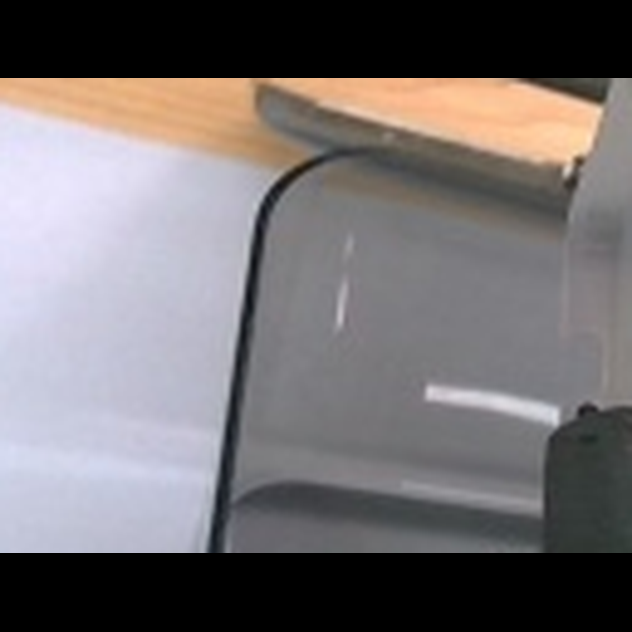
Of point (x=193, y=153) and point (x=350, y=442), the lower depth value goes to point (x=350, y=442).
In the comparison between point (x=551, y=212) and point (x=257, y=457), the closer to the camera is point (x=551, y=212).
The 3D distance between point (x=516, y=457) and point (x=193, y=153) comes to 0.118 m.
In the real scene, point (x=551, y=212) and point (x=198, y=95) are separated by 0.184 m, point to point.
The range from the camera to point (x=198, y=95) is 0.342 m.
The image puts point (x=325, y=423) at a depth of 0.243 m.
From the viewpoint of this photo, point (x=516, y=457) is 0.249 m away.
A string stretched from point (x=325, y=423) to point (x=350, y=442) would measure 0.008 m.
